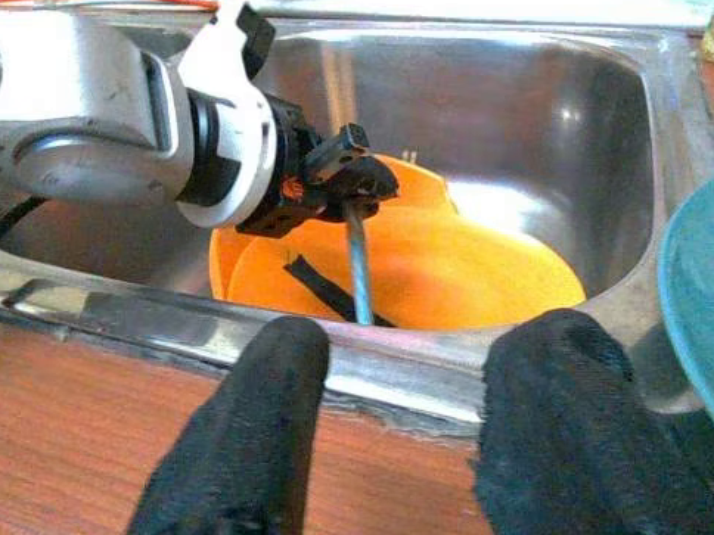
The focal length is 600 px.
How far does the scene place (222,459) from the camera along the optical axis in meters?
0.065

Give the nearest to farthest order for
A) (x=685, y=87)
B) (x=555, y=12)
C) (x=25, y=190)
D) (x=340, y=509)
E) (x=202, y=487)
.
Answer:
1. (x=202, y=487)
2. (x=340, y=509)
3. (x=25, y=190)
4. (x=685, y=87)
5. (x=555, y=12)

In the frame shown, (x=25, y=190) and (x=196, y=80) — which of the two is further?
(x=196, y=80)

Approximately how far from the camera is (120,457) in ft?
0.526

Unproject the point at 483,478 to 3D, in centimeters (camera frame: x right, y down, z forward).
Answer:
(1.9, 3.2, 9.0)

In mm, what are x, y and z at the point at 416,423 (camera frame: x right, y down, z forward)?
(16, 42, 158)

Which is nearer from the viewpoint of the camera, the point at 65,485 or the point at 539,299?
the point at 65,485

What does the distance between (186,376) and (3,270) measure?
103 millimetres

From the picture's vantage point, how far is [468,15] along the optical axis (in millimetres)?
531

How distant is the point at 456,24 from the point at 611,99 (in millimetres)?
166

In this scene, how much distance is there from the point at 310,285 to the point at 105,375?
0.245 m

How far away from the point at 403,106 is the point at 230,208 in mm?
323

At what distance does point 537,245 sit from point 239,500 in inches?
15.86

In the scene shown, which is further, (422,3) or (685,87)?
(422,3)

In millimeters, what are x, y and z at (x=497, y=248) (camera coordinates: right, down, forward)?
(103, -14, 433)

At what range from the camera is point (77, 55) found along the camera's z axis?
0.207 metres

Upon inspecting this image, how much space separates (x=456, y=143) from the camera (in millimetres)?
538

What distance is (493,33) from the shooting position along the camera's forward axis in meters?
0.493

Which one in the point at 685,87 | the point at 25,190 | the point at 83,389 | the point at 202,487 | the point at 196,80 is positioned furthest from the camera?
the point at 685,87

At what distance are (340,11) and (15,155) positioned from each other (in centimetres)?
44.0

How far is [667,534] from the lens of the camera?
0.185 feet

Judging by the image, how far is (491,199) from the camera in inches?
20.35

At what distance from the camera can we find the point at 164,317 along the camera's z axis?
200 mm
